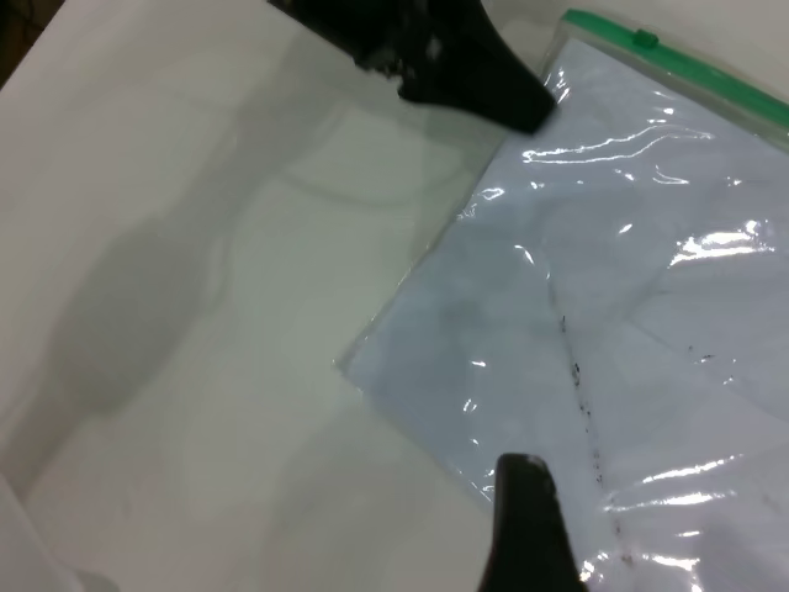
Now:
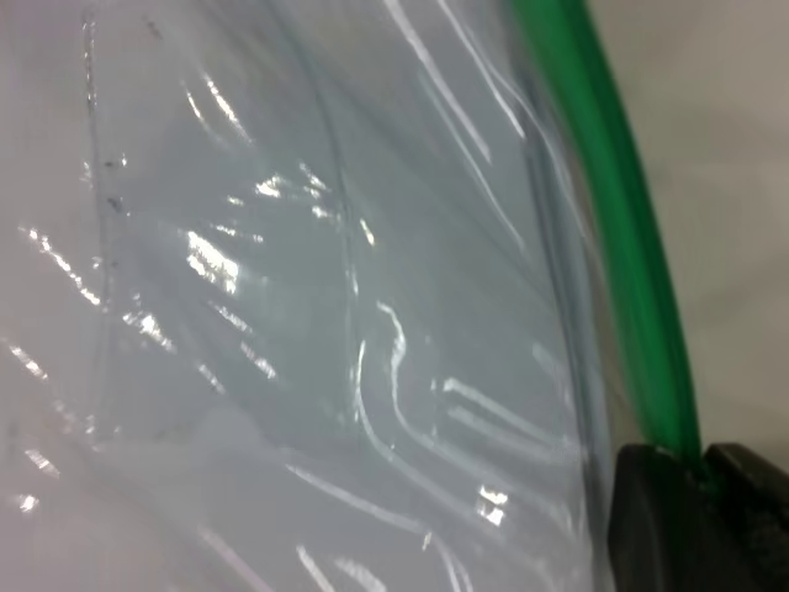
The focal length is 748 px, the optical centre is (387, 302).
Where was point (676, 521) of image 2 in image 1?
on the gripper
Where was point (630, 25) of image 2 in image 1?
out of view
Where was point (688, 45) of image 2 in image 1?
out of view
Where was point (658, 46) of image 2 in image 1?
out of view
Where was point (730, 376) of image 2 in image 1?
out of view
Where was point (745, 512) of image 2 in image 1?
on the gripper
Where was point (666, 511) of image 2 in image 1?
on the gripper
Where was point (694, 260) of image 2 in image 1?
out of view
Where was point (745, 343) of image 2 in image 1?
out of view
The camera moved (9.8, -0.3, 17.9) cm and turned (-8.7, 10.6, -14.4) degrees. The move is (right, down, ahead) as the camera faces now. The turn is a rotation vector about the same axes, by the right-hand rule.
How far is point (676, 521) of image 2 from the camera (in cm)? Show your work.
In image 1: it moves with the camera, so can't triangulate
Estimated depth ≈ 10.0 cm
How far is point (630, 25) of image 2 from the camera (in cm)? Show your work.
In image 1: out of view, so can't triangulate
Estimated depth ≈ 17.4 cm
